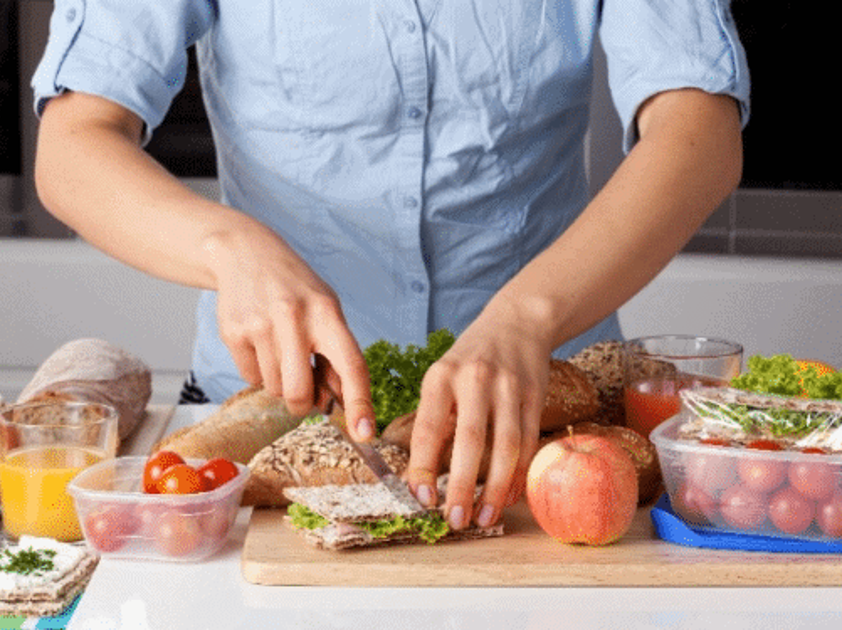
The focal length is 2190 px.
Q1. Does the plastic container at (x=780, y=486) fall at a range of less than 0.79 m from the camera? Write 1 for yes and 0 for no.
A1. 0

Q2. What is the depth value of the kitchen knife at (x=360, y=447)? Report lengths in m.
A2. approx. 1.55 m

Q3. Check the photo: how much farther is point (x=177, y=4) than the plastic container lid at (x=785, y=545)? Report lengths in m.
A3. approx. 0.26 m

Q4. What's the depth of point (x=463, y=254) in this frame? Report lengths in m.
A4. approx. 1.91 m

Q5. how much behind point (x=318, y=340) is point (x=641, y=66)
Report lengths in m.
A5. approx. 0.29 m

Q6. 4 m: is the bread roll at (x=311, y=464) farther than that from the camera? Write 1 for yes and 0 for no.
A6. 0

